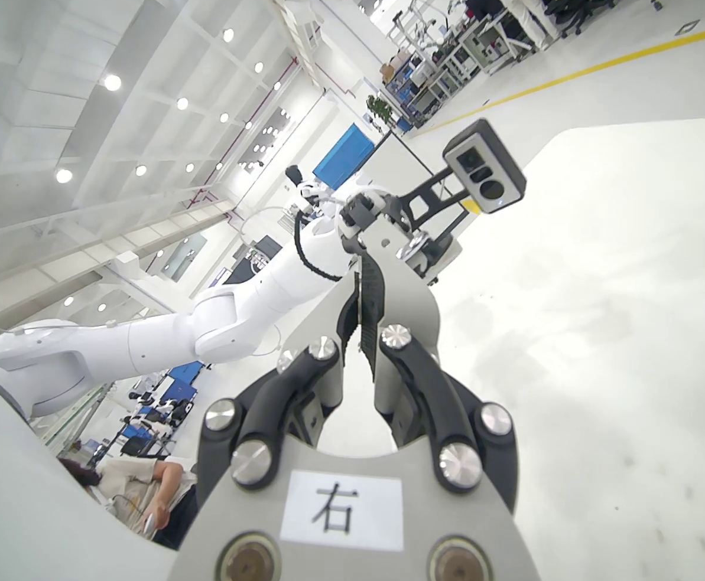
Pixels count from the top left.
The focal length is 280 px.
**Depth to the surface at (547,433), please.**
The surface at (547,433) sits about 26.1 cm away.

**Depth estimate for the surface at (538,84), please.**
I'd say 271.5 cm.

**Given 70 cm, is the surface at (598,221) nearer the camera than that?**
yes

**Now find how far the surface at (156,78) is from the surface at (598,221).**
approx 507.2 cm

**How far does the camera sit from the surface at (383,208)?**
I'd say 25.4 cm.

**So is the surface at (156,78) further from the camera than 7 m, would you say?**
no

